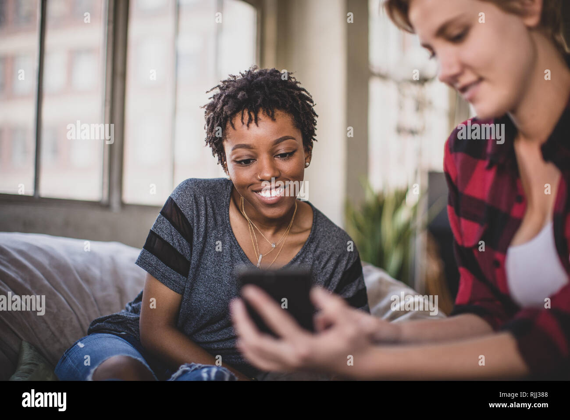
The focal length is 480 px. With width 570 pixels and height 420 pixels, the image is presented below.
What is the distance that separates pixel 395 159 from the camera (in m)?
4.32

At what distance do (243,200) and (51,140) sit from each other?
1478mm

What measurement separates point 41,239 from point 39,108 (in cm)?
89

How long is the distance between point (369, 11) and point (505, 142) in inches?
140

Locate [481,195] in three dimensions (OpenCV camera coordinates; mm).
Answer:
(359, -26, 884)

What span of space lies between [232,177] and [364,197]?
2746 millimetres

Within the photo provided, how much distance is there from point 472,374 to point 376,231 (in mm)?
2729

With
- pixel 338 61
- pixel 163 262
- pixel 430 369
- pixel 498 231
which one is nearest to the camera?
pixel 430 369

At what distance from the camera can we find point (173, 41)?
293cm

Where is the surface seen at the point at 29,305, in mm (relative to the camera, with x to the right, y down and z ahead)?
(-757, 283, 1432)

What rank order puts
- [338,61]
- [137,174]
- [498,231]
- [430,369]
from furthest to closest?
1. [338,61]
2. [137,174]
3. [498,231]
4. [430,369]

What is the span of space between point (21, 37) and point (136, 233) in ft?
3.63

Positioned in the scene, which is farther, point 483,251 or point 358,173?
point 358,173

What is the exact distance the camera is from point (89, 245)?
182 centimetres

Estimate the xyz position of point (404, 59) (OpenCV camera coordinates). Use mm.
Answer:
(1013, -1272, 4078)

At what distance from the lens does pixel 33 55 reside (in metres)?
2.29

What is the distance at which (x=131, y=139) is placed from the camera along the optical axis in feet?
8.84

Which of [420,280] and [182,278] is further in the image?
[420,280]

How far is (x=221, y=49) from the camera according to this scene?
3012 millimetres

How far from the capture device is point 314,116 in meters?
1.37

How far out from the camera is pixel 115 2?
2617 millimetres

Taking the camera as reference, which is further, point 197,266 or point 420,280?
point 420,280

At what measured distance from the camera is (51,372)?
48.8 inches
